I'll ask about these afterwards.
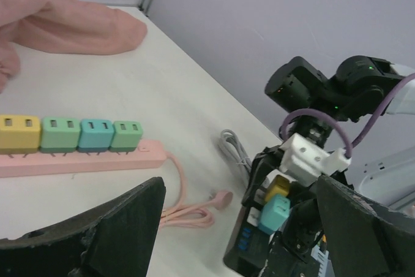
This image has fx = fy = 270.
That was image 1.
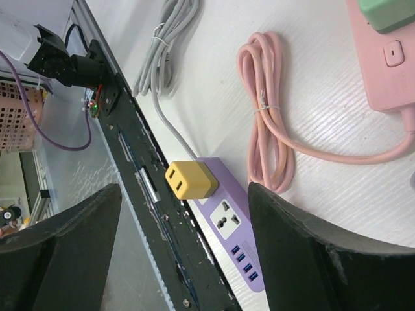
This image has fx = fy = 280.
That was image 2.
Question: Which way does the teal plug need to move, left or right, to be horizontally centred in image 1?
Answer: left

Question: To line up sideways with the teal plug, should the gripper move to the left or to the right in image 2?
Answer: right

